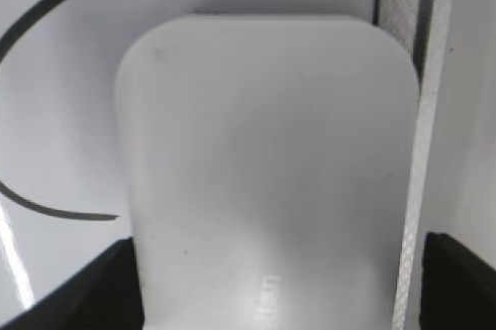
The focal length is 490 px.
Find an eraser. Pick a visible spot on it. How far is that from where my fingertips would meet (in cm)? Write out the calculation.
Where the fingertips would meet: at (282, 270), depth ≈ 12.1 cm
Eraser: at (265, 196), depth ≈ 10.6 cm
Forward = object depth − fingertip depth = 10.6 − 12.1 = -1.5 cm
Right of the fingertips ≈ -0.4 cm
Down from the fingertips ≈ -1.9 cm
Distance = √(forward² + right² + down²) = √((-1.5)² + (-0.4)² + (-1.9)²) = 2.5 cm
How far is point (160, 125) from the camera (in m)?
0.099
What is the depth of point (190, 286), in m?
0.114
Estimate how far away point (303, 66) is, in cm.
9.6
